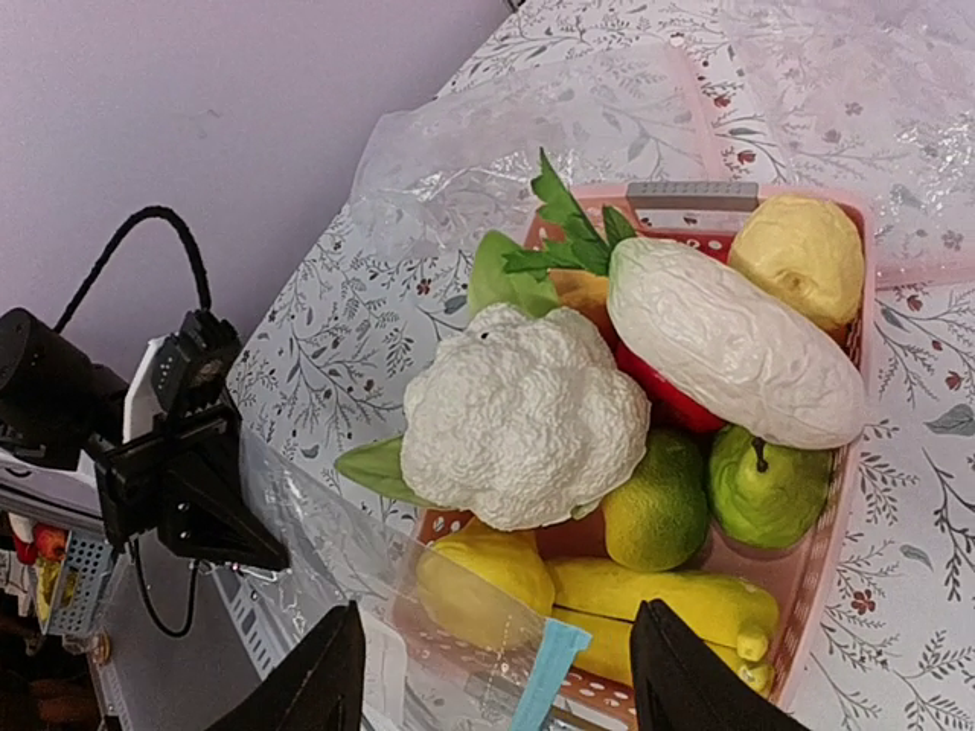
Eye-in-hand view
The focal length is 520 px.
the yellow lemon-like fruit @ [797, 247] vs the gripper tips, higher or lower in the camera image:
higher
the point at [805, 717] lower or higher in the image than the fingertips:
lower
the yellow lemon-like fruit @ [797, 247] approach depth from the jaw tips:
127 millimetres
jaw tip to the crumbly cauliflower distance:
119 millimetres
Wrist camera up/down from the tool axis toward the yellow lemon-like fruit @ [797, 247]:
up
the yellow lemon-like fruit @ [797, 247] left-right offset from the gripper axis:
127 millimetres to the right
